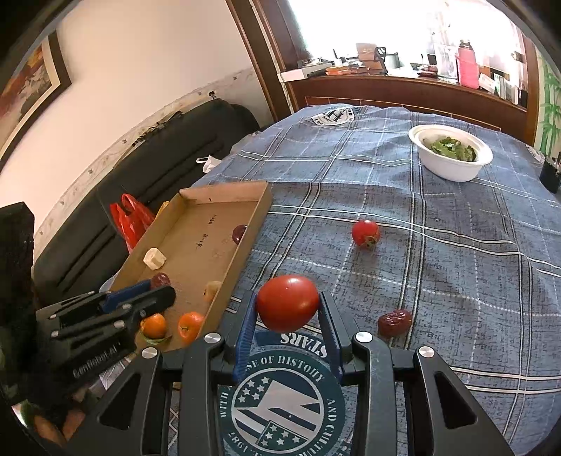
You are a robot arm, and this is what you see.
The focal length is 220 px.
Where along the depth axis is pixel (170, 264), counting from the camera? Roughly 300 mm.
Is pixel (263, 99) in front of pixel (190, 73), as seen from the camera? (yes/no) No
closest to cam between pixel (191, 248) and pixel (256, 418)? The closer one is pixel (256, 418).
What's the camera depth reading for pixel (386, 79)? Close to 574 mm.
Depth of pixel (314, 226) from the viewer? Approximately 278 mm.
